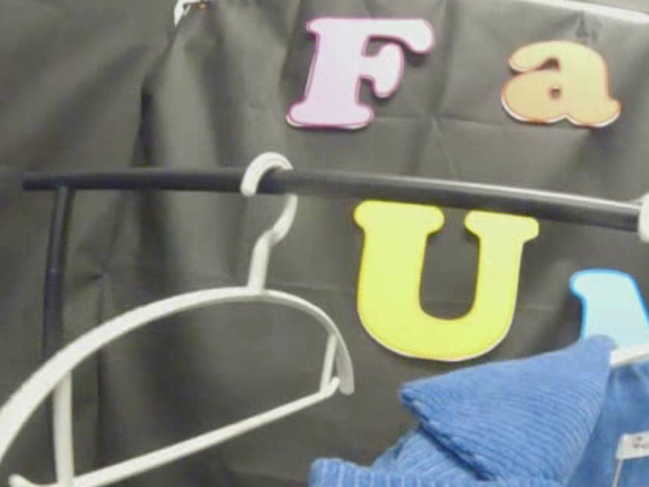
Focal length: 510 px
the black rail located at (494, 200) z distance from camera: 28.8 centimeters
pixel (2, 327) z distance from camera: 76.2 centimeters
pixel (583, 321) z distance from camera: 81.8 centimeters
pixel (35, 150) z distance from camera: 87.7 centimeters
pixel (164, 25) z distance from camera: 122.6 centimeters
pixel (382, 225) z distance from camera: 94.9 centimeters
